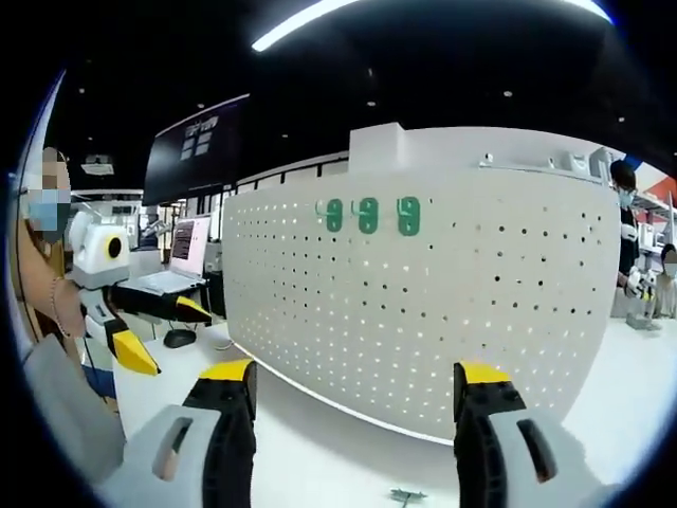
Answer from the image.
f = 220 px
Measure the straight-line distance from the plate seen at [444, 308] to the laptop seen at [169, 277]. Report lengths in cm. Answer in a sentence.
Answer: The direct distance between the plate seen at [444, 308] and the laptop seen at [169, 277] works out to 95.2 centimeters.
Would you say the laptop seen at [169, 277] lies more than 30 centimeters from where the camera is? Answer yes or no.
Answer: yes
Find the real distance, not the image one, between the spot at pixel [327, 199] and the spot at pixel [254, 319]. Report lengths in cm. Answer in a sentence.
Answer: The spot at pixel [327, 199] and the spot at pixel [254, 319] are 29.5 centimeters apart.
Could you estimate how much farther the spot at pixel [273, 199] is from the camera than the plate seen at [444, 308], in cm? Answer in a sentence.
Answer: Relative to the camera, the spot at pixel [273, 199] is deeper than the plate seen at [444, 308] by 13.4 centimeters.
Now find how far the spot at pixel [452, 301] is from the spot at pixel [273, 199]. Report lengths in cm. Answer in a sentence.
Answer: Taking depth into account, the spot at pixel [273, 199] and the spot at pixel [452, 301] are 31.9 centimeters apart.
Okay, the spot at pixel [327, 199] versus the spot at pixel [414, 213]: which one's closer to the camera? Answer in a sentence.
Answer: Of the spot at pixel [327, 199] and the spot at pixel [414, 213], the one in front from the camera's view is the spot at pixel [414, 213].
